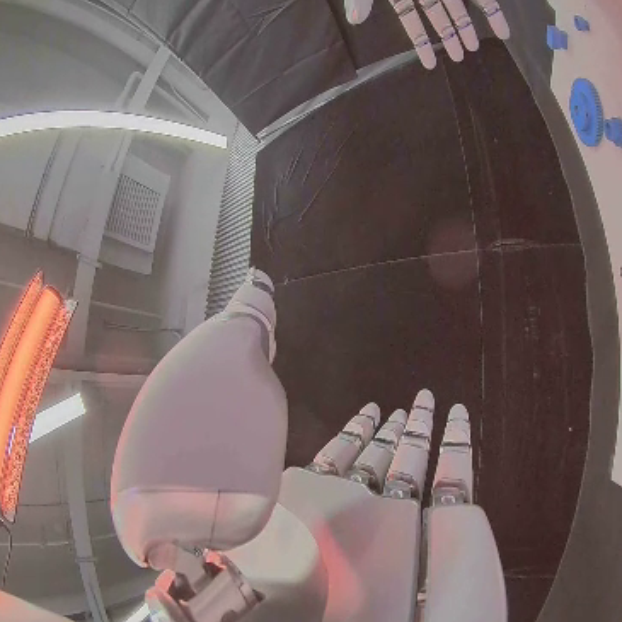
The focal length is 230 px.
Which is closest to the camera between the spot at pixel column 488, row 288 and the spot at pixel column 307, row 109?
Closer: the spot at pixel column 488, row 288

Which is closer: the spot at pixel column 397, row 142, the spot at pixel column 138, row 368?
Should be the spot at pixel column 397, row 142.

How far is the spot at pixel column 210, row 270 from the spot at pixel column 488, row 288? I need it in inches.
Around 61.1 inches, point to point.

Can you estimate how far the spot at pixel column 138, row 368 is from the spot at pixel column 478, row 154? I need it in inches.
Approximately 90.5 inches.

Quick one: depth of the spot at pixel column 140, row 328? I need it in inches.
The depth is 62.9 inches.

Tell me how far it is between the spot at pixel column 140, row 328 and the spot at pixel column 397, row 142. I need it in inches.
roughly 79.7 inches

